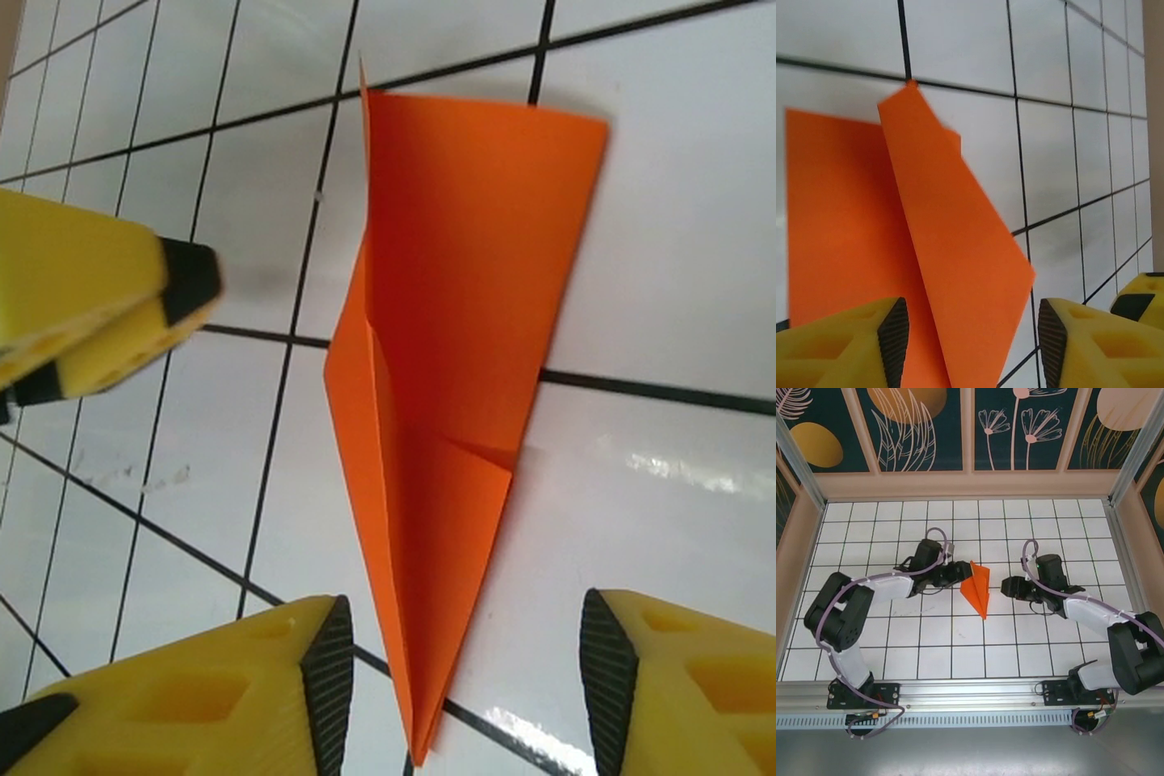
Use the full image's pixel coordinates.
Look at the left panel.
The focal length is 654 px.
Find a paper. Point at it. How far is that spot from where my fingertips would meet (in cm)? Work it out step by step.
Where the fingertips would meet: pixel (467, 627), depth ~ 9.3 cm
Paper: pixel (455, 314), depth ~ 19.7 cm
Ahead = object depth - fingertip depth = 19.7 - 9.3 = 10.4 cm
Right of the fingertips ~ -0.2 cm
Down from the fingertips ~ -5.6 cm
Straight-line distance = sqrt(ahead**2 + right**2 + down**2) = sqrt(10.4**2 + (-0.2)**2 + (-5.6)**2) = 11.8 cm
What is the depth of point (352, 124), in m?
0.26
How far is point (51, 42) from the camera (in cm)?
52.1
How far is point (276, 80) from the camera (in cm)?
29.6
